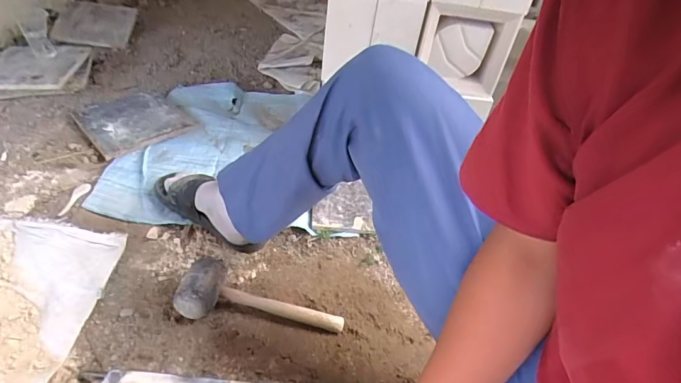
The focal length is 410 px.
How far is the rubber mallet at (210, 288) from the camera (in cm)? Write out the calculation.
Edges: (172, 302), (343, 318)
Physical size ≈ 31.0 cm
Apparent size = √((343 - 172)² + (318 - 302)²) = 172 px
Distance from the camera = focal length × physical size / apparent size = 410 × 31.0 / 172 = 73.9 cm
